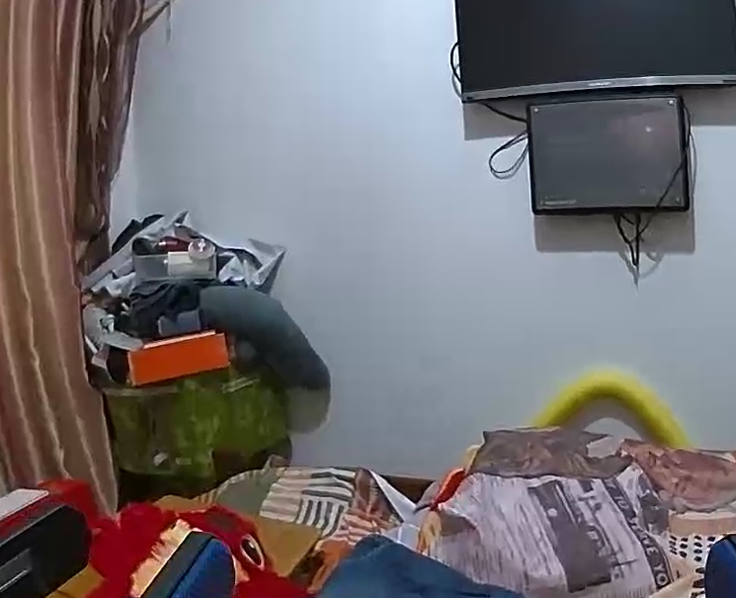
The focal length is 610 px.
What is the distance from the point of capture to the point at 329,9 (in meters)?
1.761

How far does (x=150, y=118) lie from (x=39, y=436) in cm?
122.3

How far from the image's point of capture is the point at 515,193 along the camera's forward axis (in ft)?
5.132

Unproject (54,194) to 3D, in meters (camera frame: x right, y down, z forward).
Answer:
(-1.009, -0.356, 1.748)

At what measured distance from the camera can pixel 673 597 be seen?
0.558 meters

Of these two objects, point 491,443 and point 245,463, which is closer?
point 491,443

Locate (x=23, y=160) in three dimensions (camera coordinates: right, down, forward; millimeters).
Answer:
(-1085, -454, 1648)

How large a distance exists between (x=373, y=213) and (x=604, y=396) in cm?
83.3

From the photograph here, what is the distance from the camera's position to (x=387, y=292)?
178.5 cm

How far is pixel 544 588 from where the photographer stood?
1.996 ft

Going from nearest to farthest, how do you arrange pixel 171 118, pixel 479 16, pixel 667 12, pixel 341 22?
pixel 667 12
pixel 479 16
pixel 341 22
pixel 171 118

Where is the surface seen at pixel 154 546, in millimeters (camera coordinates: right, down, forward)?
(-280, 299, 690)

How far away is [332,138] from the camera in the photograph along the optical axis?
180.9 cm

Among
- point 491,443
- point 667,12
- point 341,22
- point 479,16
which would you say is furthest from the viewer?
point 341,22

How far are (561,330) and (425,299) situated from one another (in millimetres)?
400

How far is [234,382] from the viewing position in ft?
5.707

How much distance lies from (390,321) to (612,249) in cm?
67.5

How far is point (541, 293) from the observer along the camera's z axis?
1.562 m

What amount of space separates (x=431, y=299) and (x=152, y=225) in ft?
3.208

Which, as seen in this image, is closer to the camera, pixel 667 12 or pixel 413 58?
pixel 667 12

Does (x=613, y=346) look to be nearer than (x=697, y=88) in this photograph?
No

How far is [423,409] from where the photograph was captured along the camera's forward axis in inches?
69.99

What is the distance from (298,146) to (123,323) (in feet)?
2.505
